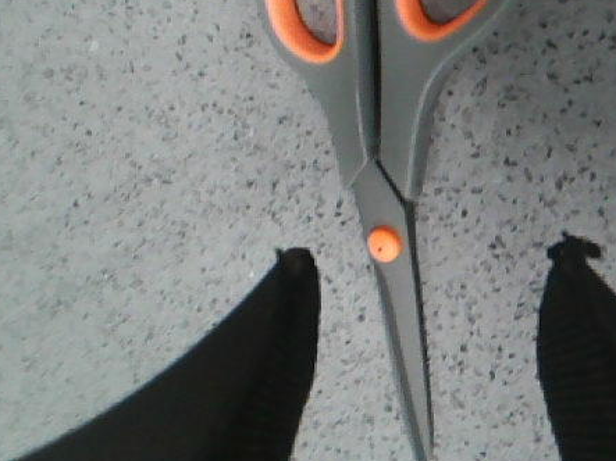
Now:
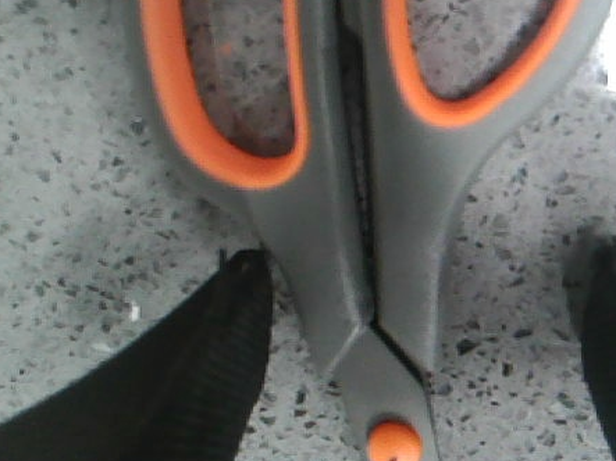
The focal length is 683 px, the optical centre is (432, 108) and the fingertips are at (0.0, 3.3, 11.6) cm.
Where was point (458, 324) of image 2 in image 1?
[436, 176]
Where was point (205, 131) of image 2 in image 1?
[291, 22]
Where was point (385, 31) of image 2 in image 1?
out of view
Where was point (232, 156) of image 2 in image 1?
[305, 42]
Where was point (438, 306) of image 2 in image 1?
[414, 157]
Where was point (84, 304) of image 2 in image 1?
[225, 121]
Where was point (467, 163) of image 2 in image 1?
[436, 67]
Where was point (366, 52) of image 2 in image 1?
out of view
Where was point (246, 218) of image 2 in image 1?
[310, 82]
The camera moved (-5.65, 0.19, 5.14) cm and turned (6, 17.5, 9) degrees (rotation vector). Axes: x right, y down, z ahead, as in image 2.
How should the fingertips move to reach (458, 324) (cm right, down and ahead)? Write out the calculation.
Match in image 1: (436, 176)
Lens distortion: small
With the camera's turn undone = (436, 176) rotated by (-6, -17.5, -9) degrees = (237, 270)
Disparity in x = 237 - 458 = -221 px
Pixels from centre = 237 - 432 = -195 px
Depth = (focal length · move right - pixels from centre · move ahead) / disparity = (683 · (-5.65) - (-195) · 5.14) / (-221) = (-3858.95 - (-1002.3)) / (-221) = -2856.65 / (-221) = 12.9 cm
Right of the camera = (x - centre x) · depth / focal length = (458 - 432) · 12.9 / 683 = 0.5 cm
Down from the camera = (y - centre y) · depth / focal length = (324 - 108) · 12.9 / 683 = 4.1 cm
From the fingertips = (right, down, depth) - fingertips = (0.5, 4.1, 12.9) - (0.0, 3.3, 11.6) = (0.5, 0.8, 1.3) cm
Between the fingers? maybe
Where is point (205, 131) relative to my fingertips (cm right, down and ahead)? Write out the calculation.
Match in image 1: (291, 22)
Lens distortion: small
With the camera's turn undone = (291, 22) rotated by (-6, -17.5, -9) degrees = (45, 132)
Disparity in x = 45 - 205 = -160 px
Pixels from centre = 45 - 432 = -387 px
Depth = (focal length · move right - pixels from centre · move ahead) / disparity = (683 · (-5.65) - (-387) · 5.14) / (-160) = (-3858.95 - (-1989.18)) / (-160) = -1869.77 / (-160) = 11.7 cm
Right of the camera = (x - centre x) · depth / focal length = (205 - 432) · 11.7 / 683 = -3.9 cm
Down from the camera = (y - centre y) · depth / focal length = (131 - 108) · 11.7 / 683 = 0.4 cm
From the fingertips = (right, down, depth) - fingertips = (-3.9, 0.4, 11.7) - (0.0, 3.3, 11.6) = (-3.9, -2.9, 0.1) cm
Between the fingers? no
